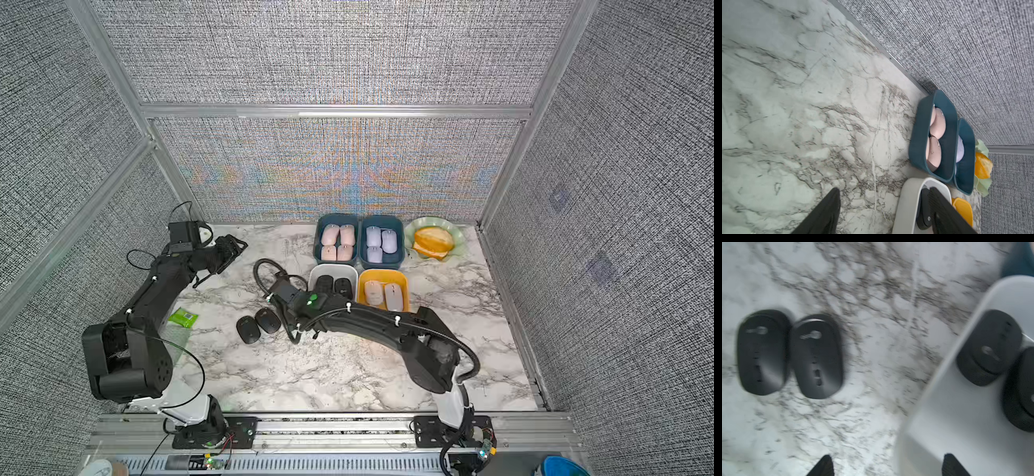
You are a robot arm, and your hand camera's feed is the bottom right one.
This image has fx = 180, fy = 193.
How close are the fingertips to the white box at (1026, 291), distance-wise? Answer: 8.6 inches
